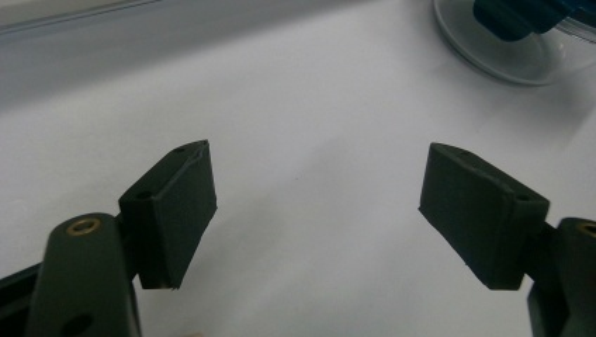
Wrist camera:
From the surface at (x=387, y=149), how far is the surface at (x=581, y=209) in centimeters?
Answer: 13.8
From the surface at (x=239, y=141), how far is the surface at (x=224, y=289) in centimeters?
Answer: 7.2
From the surface at (x=401, y=166), how far is the surface at (x=384, y=277) in centimeters?
Answer: 6.5
Camera distance of the surface at (x=581, y=209) in centimeters?
Answer: 19.7
Tell me if the surface at (x=506, y=68) is farther away than the surface at (x=387, y=149). True or false?
Answer: true
please estimate depth for the surface at (x=401, y=166)
Report lengths in centimeters.
Answer: 17.7
